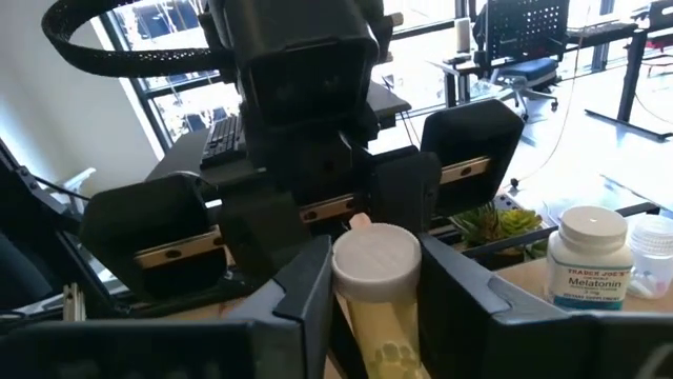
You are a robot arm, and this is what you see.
Prompt: Give the depth of the green leafy plant @ column 494, row 226 relative to the camera. Use m. Answer in JSON.
Response: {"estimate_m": 0.48}

Prompt: the white melatonin bottle @ column 594, row 263 further than 0.6 m from cam
Answer in JSON.
Response: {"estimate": false}

Prompt: Work out how far the spot at column 617, row 140 is from the camera's viewpoint. Use m. Answer in JSON.
Response: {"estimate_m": 2.40}

Prompt: What's the depth to the spot at column 272, row 362? Use m. Answer in JSON.
Response: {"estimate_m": 0.04}

Prompt: Pick the nearer of the spot at column 115, row 113 and the spot at column 215, row 155. Answer in JSON.
Response: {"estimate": "spot at column 215, row 155"}

Prompt: Given the spot at column 606, row 111 and the spot at column 182, row 127, return the one farther from the camera. Answer in JSON.
Response: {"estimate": "spot at column 182, row 127"}

